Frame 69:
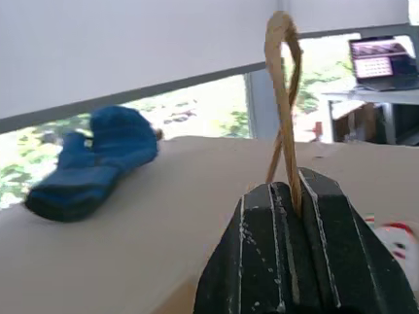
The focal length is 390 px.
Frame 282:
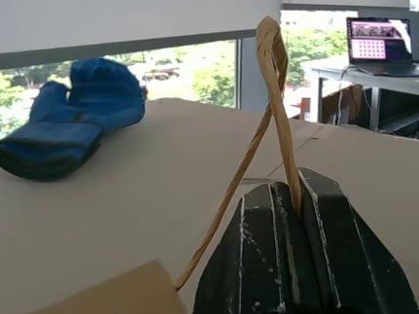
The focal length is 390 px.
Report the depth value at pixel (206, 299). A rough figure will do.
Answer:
63 mm
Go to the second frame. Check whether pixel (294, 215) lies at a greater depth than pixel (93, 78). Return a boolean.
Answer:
false
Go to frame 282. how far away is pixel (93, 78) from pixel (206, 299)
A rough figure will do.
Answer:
695 mm
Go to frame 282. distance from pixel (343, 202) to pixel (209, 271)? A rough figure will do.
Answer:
29 mm
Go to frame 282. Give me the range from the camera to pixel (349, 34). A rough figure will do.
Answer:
1216 mm
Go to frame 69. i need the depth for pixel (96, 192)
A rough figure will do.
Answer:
591 mm
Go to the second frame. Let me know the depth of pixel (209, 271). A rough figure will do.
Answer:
67 mm
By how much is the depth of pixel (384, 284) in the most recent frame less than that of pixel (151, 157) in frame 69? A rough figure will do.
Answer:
685 mm
